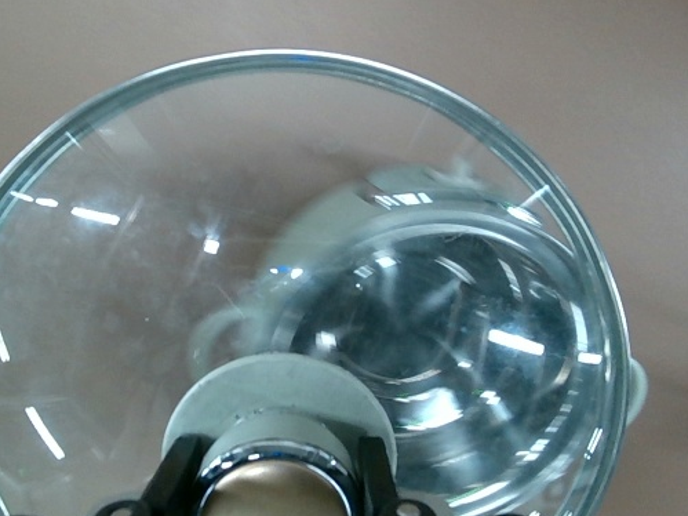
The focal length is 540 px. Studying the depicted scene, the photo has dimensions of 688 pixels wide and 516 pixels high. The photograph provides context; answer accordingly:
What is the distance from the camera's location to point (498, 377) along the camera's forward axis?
24.1 cm

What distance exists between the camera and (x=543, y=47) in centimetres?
42.3

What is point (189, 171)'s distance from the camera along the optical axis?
369mm

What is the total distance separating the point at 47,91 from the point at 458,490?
385 mm

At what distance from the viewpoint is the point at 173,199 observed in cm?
35.6

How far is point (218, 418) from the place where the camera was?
152 millimetres

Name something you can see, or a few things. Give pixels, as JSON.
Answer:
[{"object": "lid", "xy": [141, 271]}, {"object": "pot", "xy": [446, 326]}]

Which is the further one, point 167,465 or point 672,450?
point 672,450

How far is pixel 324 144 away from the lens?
0.406 m

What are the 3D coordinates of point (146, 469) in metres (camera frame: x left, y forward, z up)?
(0.118, 0.309, -0.126)

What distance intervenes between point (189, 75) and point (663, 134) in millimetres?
423

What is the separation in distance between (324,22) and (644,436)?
0.491 meters

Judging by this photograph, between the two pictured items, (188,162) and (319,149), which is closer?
(188,162)

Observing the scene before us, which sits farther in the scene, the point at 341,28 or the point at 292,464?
the point at 341,28

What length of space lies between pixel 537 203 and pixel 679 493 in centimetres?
52.4

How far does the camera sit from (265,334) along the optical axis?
0.270 m

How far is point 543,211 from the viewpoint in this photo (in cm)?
20.1

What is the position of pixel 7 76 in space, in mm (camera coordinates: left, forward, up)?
(249, 379, 135)
